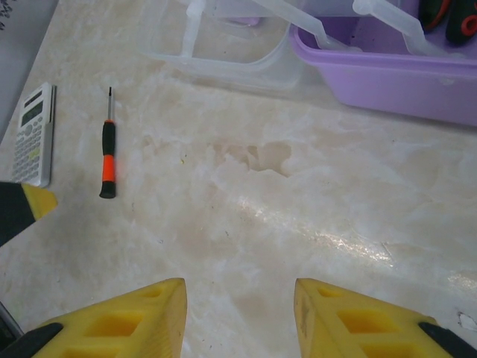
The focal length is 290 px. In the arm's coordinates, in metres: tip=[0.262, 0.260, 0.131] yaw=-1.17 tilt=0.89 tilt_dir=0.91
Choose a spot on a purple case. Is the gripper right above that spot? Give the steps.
Purple case: pixel (402, 83)
Spot straight below the gripper: (333, 281)
Gap right in the picture: about 0.058 m
Gap up in the picture: about 0.097 m
Picture right, in the arm's axes = (cos(yaw), sin(yaw)) = (cos(-1.17), sin(-1.17)) = (0.390, -0.921)
Picture up, in the arm's axes = (-sin(yaw), cos(yaw)) = (0.921, 0.390)
Move = gap right * picture right + gap up * picture up = 0.058 * (0.390, -0.921) + 0.097 * (0.921, 0.390) = (0.112, -0.016) m
Goal = tip + move = (0.262, 0.260) + (0.112, -0.016) = (0.374, 0.244) m
Distance to move = sqrt(0.112^2 + (-0.016)^2) = 0.113 m
Lined up (within 0.02 m)? 0.113 >= 0.02, so no
